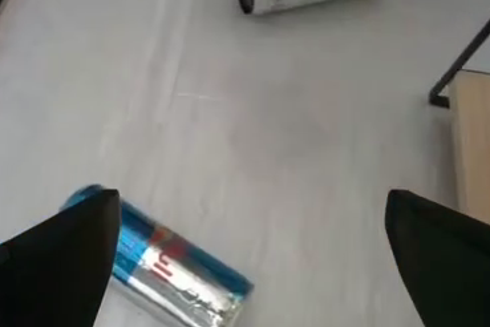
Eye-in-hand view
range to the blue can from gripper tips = 18.2 cm
